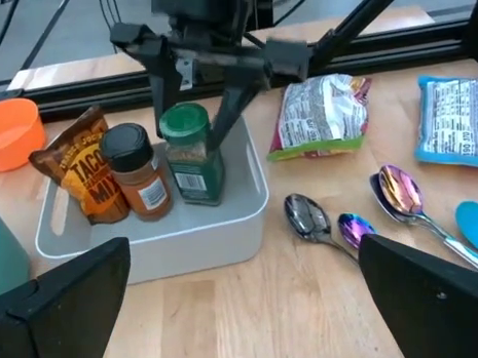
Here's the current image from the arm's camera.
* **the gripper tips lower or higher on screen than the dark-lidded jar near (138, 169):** Lower
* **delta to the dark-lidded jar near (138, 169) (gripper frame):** Left by 8 centimetres / down by 3 centimetres / forward by 19 centimetres
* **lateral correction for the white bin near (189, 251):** Left by 3 centimetres
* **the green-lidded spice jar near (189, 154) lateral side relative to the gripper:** Left
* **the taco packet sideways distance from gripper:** Left by 13 centimetres
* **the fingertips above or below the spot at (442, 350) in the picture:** Above
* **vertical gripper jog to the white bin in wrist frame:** Down by 9 centimetres
